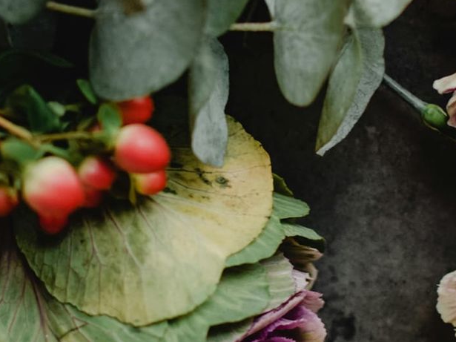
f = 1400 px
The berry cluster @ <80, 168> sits 26 centimeters from the camera.
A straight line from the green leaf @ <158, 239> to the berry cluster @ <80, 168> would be 3 centimeters long.
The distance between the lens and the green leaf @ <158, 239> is 29 centimeters.
